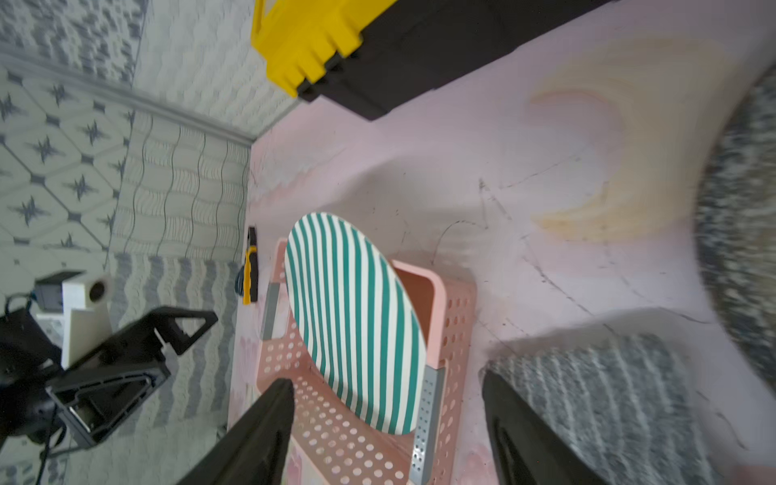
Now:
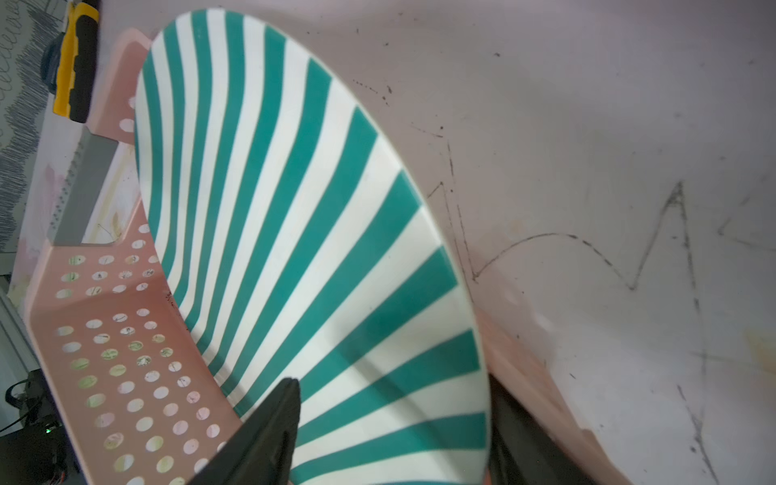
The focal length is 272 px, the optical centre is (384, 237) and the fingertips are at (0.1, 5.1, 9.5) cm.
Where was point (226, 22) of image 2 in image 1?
[308, 217]
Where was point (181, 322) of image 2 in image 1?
[319, 375]
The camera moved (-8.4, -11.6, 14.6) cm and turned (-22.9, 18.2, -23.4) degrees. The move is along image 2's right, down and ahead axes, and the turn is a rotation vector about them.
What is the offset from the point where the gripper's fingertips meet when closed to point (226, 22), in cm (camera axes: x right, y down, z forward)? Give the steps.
Match in image 1: (308, 217)
Lens distortion: small
With the camera's turn undone = (308, 217) rotated by (22.9, -18.2, 23.4) degrees = (228, 24)
Shift in x = 228 − 226 = 2 px, too small to triangulate
Depth by eye ≈ 8.6 cm
Right of the camera ≈ -5.0 cm
Down from the camera ≈ -6.4 cm
Offset = (right, down, depth) − fingertips = (-5.0, -6.4, 8.6) − (0.1, 5.1, 9.5) = (-5.1, -11.5, -0.9) cm
Between the fingers? no
